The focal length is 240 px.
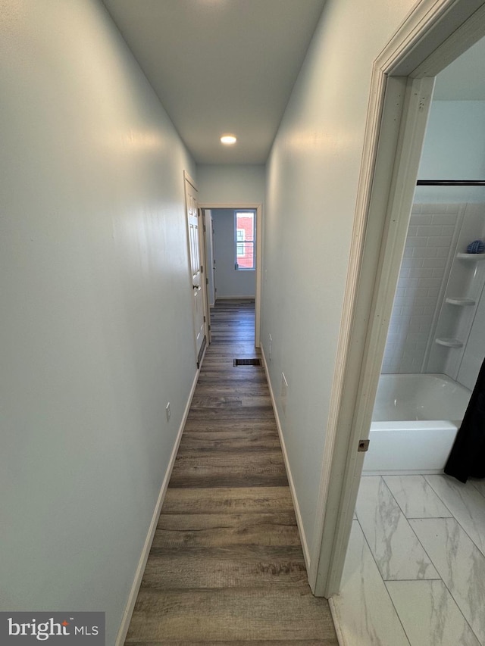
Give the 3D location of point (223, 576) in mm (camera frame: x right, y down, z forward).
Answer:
(-96, 1316, 1248)

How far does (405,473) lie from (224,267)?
5728 millimetres

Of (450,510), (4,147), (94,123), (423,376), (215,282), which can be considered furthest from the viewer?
(215,282)

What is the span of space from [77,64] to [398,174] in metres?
1.08

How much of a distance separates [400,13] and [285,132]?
4.85 ft

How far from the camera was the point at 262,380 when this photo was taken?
3.04 meters

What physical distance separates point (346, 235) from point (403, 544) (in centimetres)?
174

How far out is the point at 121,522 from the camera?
1067mm

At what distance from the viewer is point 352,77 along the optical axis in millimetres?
745

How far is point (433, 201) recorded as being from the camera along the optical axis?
1984 millimetres

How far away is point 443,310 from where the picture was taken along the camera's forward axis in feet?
7.21

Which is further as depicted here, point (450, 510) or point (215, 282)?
point (215, 282)

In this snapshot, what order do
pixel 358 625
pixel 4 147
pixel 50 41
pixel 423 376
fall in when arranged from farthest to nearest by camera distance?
pixel 423 376 > pixel 358 625 > pixel 50 41 > pixel 4 147

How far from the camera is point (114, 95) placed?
3.46 feet

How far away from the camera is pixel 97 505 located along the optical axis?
89 centimetres

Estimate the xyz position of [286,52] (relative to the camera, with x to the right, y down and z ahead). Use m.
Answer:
(0.23, -1.38, 1.23)

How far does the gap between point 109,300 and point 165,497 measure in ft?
4.75

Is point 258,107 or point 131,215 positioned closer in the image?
point 131,215

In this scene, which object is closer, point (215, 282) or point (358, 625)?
point (358, 625)

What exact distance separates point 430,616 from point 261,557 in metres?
0.78

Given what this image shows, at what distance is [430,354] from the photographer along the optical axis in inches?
91.1

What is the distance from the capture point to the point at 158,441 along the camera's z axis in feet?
5.16

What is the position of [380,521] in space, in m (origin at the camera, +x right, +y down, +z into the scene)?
(0.85, 1.23, 1.49)
